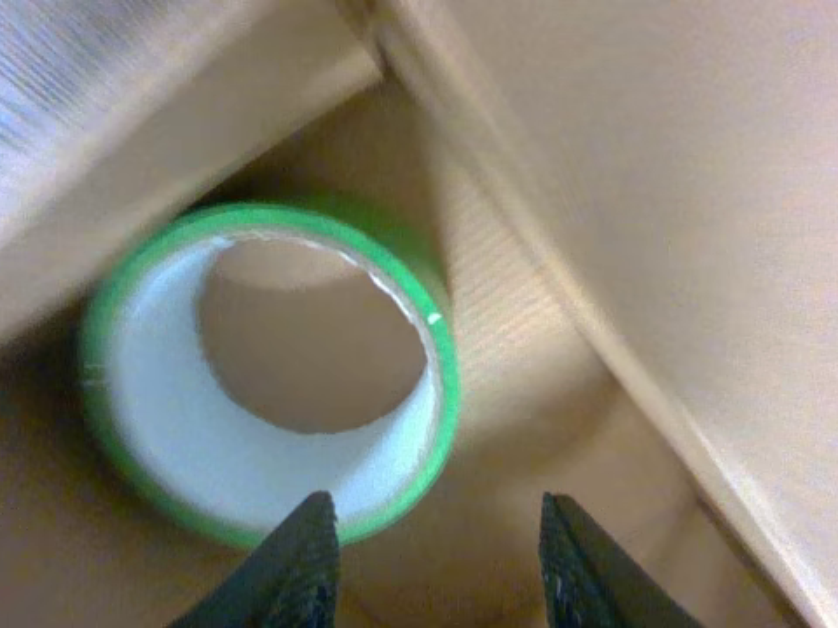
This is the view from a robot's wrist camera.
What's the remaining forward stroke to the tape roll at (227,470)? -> 5.6 centimetres.
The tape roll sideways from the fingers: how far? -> My estimate is 6.2 centimetres left.
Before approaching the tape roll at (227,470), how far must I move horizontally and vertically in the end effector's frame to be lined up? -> Shift 6.2 centimetres left and 3.7 centimetres down.
